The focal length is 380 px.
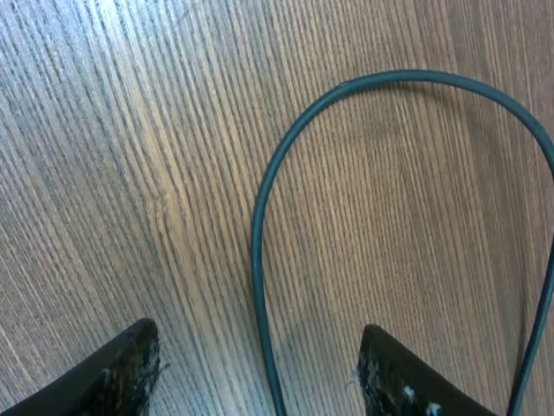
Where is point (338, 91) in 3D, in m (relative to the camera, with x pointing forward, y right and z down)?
(0.141, 0.023, -0.043)

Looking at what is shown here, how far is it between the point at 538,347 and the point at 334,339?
0.401 feet

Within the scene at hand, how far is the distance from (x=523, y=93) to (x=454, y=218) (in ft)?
0.209

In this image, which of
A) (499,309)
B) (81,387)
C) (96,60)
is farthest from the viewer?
(499,309)

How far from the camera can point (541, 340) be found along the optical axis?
0.201 m

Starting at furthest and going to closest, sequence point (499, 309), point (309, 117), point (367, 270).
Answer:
1. point (499, 309)
2. point (367, 270)
3. point (309, 117)

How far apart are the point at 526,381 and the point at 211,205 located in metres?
0.193

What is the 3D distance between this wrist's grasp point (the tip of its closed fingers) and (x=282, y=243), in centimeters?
5.5

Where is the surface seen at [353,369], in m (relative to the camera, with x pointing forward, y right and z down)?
(0.167, 0.034, 0.072)

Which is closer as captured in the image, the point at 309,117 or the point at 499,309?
the point at 309,117

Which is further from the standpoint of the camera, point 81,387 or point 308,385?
point 308,385

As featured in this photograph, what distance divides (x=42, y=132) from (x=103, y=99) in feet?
0.070

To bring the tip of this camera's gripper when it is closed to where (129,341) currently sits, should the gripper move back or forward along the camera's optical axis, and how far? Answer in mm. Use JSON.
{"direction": "back", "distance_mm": 18}

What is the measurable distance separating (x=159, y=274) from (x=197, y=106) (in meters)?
0.061

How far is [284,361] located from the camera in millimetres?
156

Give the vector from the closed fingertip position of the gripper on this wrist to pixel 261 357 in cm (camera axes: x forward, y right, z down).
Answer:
(5.7, -0.2, 2.7)

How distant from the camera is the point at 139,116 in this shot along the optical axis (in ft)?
0.403

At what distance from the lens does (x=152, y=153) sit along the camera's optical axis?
12.6 centimetres

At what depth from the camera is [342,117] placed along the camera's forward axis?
145mm

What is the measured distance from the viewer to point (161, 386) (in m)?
0.142

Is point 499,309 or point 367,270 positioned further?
point 499,309

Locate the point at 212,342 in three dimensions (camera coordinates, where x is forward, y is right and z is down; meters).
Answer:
(0.145, -0.025, 0.052)

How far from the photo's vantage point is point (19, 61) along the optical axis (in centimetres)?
11.0

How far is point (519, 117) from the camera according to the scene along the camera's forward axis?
163 millimetres

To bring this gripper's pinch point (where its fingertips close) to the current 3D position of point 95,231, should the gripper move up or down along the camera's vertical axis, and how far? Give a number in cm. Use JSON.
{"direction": "up", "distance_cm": 2.6}

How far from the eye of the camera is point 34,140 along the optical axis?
0.115 m

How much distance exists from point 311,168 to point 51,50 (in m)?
0.094
